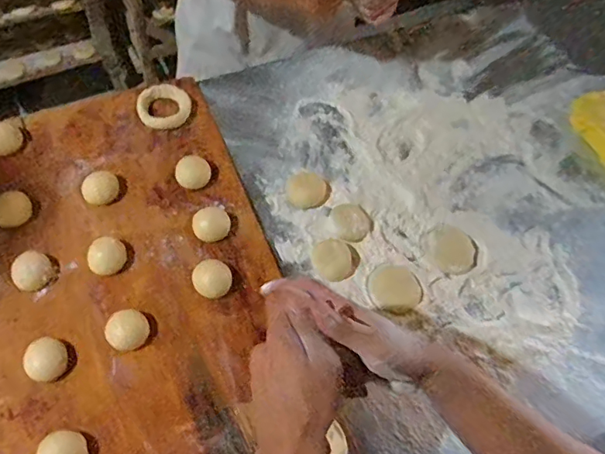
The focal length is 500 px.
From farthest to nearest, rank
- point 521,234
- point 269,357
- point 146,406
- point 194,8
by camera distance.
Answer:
point 194,8
point 521,234
point 146,406
point 269,357

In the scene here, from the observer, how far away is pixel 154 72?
1.765m

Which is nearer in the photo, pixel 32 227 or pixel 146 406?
pixel 146 406

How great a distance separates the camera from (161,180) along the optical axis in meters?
0.655

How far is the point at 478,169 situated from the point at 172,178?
43.2 cm

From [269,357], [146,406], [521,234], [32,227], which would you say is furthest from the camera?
[521,234]

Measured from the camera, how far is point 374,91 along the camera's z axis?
2.536 feet

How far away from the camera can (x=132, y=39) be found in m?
1.657

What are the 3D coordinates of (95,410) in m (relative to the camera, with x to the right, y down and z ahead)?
(-0.222, 0.197, 0.507)

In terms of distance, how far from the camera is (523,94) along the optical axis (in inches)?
32.22

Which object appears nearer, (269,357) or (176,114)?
(269,357)

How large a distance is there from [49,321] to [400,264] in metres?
0.430

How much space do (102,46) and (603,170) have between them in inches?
60.00

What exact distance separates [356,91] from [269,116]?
5.56 inches

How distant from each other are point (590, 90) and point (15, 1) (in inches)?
59.11

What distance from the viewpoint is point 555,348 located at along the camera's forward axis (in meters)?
0.606

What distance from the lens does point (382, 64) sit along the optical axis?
2.597 ft

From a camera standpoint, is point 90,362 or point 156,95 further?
point 156,95

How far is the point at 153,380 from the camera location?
20.92 inches

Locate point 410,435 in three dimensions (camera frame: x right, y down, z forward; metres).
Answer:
(0.117, 0.227, 0.544)

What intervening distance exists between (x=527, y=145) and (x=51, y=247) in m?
0.669

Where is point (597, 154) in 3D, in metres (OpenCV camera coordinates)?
(0.413, -0.100, 0.751)

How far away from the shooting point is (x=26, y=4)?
146.6cm
